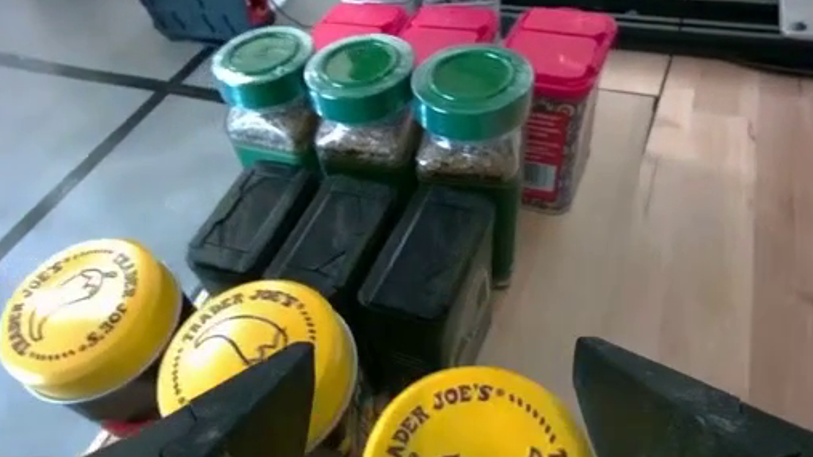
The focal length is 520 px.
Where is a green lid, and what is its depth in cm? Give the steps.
Location: (477, 79)
Opposite edges: (414, 92), (531, 92)
Apparent span = 531 - 414 = 117 px
Actual span ≈ 4.2 cm
Distance = focal length · actual span / apparent span = 520 · 4.2 / 117 = 18.7 cm
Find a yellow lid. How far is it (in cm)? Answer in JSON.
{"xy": [92, 311], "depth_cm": 14.5}
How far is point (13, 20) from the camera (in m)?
2.92
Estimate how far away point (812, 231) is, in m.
0.31
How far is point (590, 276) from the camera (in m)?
0.26
